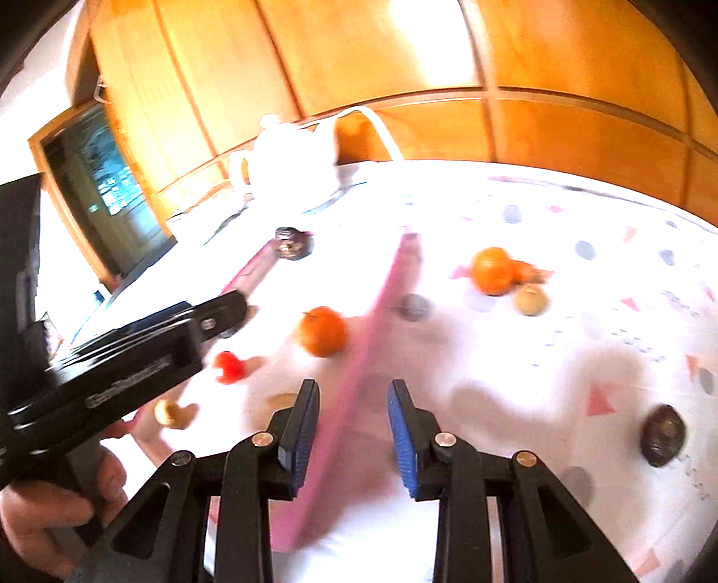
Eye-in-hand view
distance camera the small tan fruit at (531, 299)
About 179 millimetres
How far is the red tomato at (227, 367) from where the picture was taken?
About 206 millimetres
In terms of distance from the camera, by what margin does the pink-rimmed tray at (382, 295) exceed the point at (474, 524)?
About 165 millimetres
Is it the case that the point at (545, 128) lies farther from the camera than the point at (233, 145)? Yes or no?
No
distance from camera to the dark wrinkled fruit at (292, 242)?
About 321 millimetres
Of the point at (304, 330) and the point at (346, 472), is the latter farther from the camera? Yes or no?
No
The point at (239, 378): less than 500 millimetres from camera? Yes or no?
Yes
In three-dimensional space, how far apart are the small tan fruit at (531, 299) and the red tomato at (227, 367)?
About 245 millimetres
